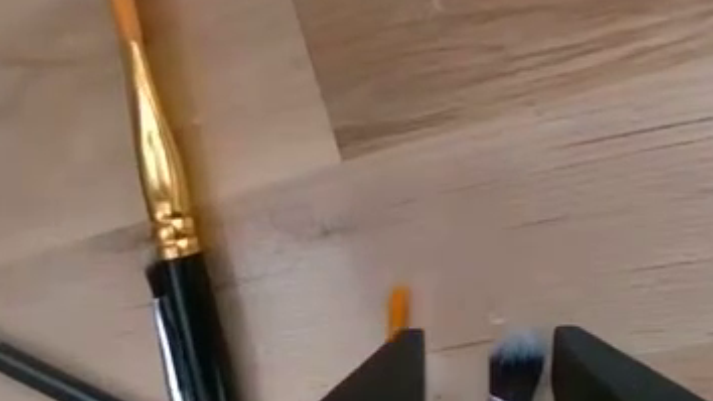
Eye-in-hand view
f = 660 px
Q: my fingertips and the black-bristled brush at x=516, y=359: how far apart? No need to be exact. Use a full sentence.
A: The distance separating the black-bristled brush at x=516, y=359 from the fingertips is 6 millimeters.
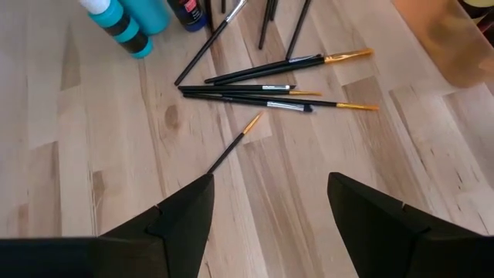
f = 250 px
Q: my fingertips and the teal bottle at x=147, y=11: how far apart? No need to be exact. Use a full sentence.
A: The distance separating the teal bottle at x=147, y=11 from the fingertips is 277 millimeters.
